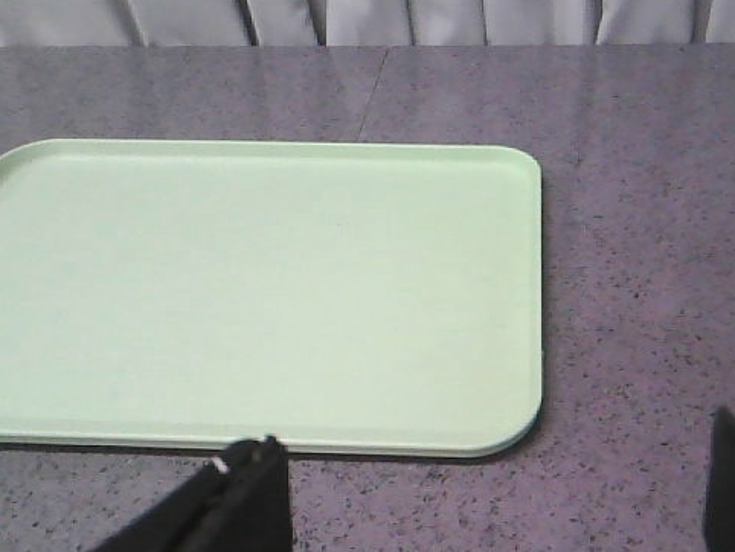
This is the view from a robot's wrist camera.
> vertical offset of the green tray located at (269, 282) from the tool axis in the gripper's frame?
3.2 in down
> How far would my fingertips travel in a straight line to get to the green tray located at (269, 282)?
13.3 in
